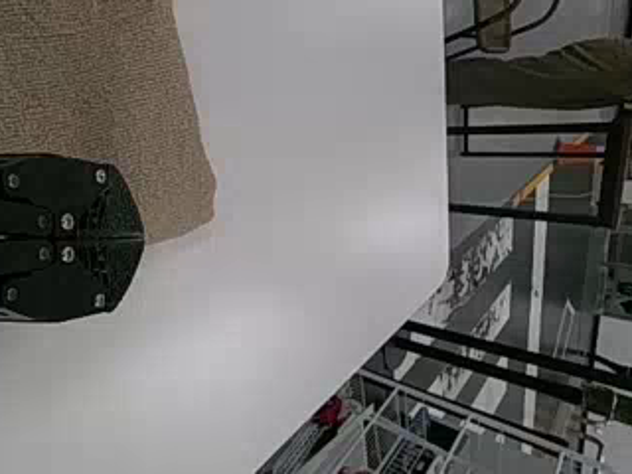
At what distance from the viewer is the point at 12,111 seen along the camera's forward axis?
20.2cm

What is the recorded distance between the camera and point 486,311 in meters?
3.77

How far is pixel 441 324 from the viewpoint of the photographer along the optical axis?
2997 mm

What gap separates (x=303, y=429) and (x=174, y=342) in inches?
55.92

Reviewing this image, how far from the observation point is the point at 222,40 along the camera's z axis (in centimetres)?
31.0

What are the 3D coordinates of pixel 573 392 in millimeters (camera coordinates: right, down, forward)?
(1087, 657, 1881)

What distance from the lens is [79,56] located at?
220mm

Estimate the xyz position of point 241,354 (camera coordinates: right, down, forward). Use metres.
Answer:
(-0.064, 0.101, 0.366)

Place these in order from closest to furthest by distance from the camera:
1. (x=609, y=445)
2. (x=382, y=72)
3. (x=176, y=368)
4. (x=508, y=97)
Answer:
(x=176, y=368), (x=382, y=72), (x=508, y=97), (x=609, y=445)

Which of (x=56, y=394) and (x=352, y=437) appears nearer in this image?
(x=56, y=394)

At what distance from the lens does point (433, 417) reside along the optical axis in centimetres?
249.3

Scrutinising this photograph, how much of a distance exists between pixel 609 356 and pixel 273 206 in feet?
34.61

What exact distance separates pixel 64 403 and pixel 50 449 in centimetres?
2.8

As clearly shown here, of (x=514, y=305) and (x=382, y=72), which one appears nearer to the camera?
(x=382, y=72)

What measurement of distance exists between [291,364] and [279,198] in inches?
6.48

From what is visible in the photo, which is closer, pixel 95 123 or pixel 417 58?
pixel 95 123

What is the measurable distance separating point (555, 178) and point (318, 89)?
547.9cm

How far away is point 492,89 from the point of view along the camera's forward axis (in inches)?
73.41

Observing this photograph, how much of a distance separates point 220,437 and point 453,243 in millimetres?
2825

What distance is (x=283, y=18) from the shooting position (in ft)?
1.17

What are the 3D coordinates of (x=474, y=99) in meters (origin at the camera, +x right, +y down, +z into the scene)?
(0.705, -0.613, 1.954)

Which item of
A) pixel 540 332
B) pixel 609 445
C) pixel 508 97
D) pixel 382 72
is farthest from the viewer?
pixel 609 445

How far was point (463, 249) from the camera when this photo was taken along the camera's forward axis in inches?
123.99
